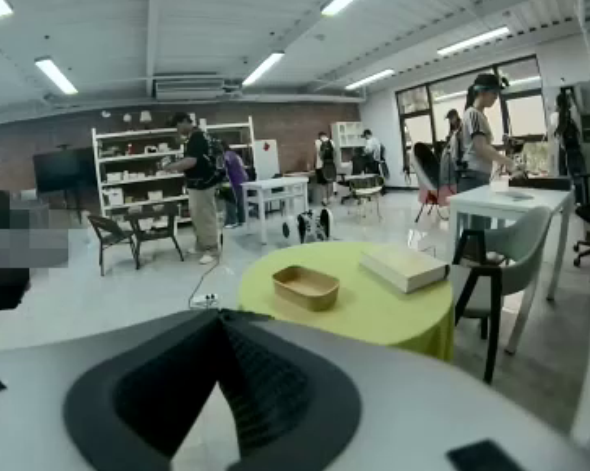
Query: Do you think the surface at [210, 156] or the surface at [355, 90] is closer to the camera?
Result: The surface at [210, 156]
Query: Work out how far the surface at [268, 0] is from the camera's viewpoint. [feet] Roughly is fine. Write numbers in words.
Result: Seven feet
Query: I'm trying to figure out how much farther back the surface at [135, 148] is than the surface at [431, 247]. Any idea, in feet? Roughly is fine. Write numbers in words.
Result: Three feet
Query: Find the distance between the surface at [20, 95] and the camera. [feet] Roughly is fine. Write numbers in words.
Result: Seven feet
Query: Distance of the surface at [200, 252] from the lens, in feet? Roughly is fine. Write numbers in words.
Result: Ten feet
